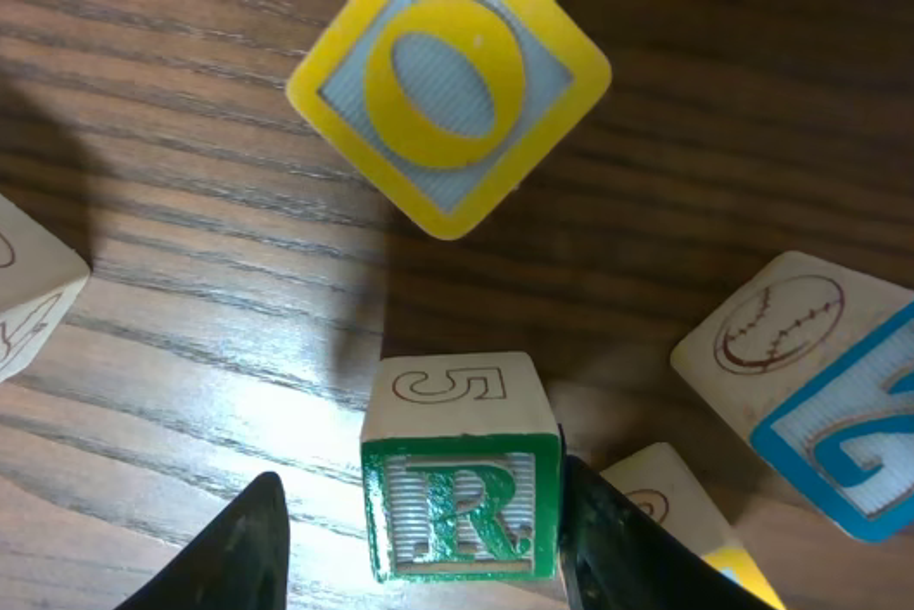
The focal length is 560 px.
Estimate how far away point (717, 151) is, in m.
0.096
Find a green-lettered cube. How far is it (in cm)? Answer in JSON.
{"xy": [458, 432], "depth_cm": 8.3}
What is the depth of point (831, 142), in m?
0.095
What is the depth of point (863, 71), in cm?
9.1
